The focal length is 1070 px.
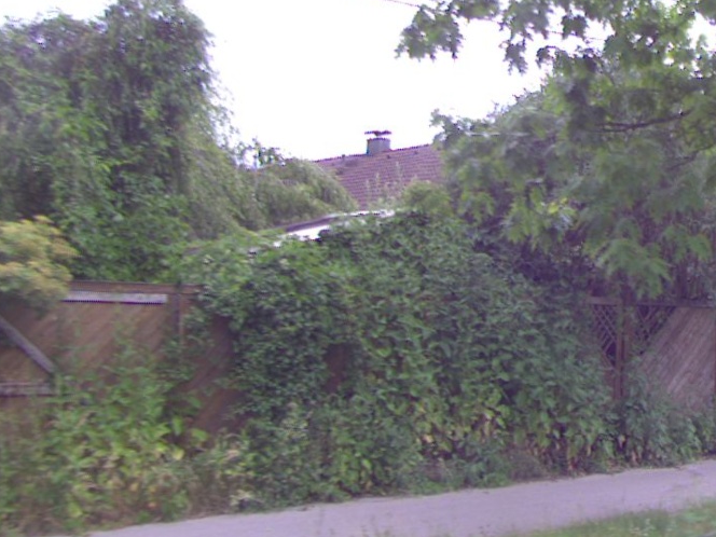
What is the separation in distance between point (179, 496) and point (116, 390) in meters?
1.19

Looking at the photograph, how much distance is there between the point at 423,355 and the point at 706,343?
4.83m

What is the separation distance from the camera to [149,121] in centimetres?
1252

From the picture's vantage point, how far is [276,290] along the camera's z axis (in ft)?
33.9

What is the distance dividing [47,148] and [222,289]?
276 cm

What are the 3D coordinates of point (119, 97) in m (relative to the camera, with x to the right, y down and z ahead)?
(-2.53, -1.78, 12.49)

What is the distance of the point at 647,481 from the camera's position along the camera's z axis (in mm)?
10237

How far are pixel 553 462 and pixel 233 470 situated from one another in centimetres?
362

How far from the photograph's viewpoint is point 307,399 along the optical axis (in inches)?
407

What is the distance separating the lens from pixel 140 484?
9267 mm

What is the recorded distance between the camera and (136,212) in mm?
12154

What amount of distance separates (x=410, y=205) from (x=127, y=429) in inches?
159

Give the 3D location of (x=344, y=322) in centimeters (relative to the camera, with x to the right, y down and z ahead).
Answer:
(-11, 52, 1068)

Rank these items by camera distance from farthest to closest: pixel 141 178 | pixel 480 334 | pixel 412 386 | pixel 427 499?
pixel 141 178 → pixel 480 334 → pixel 412 386 → pixel 427 499

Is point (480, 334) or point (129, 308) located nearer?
point (129, 308)

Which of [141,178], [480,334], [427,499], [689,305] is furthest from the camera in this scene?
[689,305]

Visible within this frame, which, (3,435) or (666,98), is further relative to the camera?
(3,435)

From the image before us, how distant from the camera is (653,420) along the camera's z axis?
12010mm

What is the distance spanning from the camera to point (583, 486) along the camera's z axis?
9971 millimetres

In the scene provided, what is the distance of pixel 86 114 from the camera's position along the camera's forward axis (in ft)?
39.2

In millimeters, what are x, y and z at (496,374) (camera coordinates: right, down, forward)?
(1556, 1143, 11915)

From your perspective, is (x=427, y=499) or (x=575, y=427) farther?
(x=575, y=427)

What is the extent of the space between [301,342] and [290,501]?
61.0 inches
